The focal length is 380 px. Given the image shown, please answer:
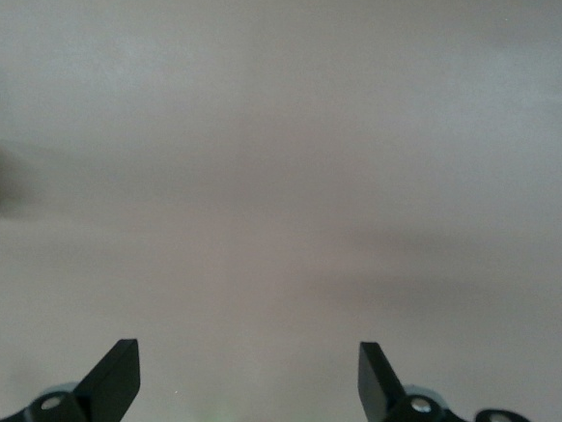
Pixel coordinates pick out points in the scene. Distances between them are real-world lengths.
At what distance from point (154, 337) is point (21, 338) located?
0.741 ft

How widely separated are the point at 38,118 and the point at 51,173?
82 millimetres

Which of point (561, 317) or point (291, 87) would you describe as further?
point (561, 317)

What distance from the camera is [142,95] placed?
1.771ft

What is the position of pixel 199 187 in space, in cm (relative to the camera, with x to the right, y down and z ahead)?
(-12.5, -3.5, 57.1)

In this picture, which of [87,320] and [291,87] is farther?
[87,320]

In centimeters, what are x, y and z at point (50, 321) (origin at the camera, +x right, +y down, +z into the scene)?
(-38.7, 18.5, 61.7)

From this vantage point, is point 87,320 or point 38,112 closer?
point 38,112

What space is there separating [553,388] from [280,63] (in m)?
0.728

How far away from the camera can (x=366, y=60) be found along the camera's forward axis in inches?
21.04

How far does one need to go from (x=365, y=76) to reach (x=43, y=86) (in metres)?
0.465

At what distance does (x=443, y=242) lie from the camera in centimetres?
59.8

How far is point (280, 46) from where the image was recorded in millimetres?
528

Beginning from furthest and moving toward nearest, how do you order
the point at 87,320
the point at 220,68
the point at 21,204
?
the point at 87,320, the point at 21,204, the point at 220,68

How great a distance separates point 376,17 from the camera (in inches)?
20.55

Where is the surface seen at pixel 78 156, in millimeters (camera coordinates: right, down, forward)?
(-305, -82, 558)

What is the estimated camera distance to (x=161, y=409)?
0.658m

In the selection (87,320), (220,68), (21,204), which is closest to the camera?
(220,68)

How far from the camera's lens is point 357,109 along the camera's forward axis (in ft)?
1.802

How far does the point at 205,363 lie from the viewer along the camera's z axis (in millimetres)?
638

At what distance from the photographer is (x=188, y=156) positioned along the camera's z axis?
0.561 metres

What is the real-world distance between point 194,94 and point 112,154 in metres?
0.154

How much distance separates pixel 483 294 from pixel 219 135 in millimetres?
499
